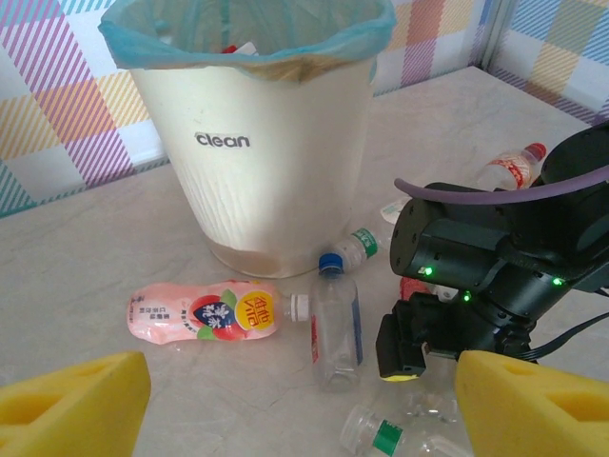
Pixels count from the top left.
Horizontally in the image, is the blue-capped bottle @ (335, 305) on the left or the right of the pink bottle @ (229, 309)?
Right

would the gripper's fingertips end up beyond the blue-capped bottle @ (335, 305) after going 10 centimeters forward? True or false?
False

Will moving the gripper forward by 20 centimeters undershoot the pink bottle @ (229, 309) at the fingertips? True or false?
True

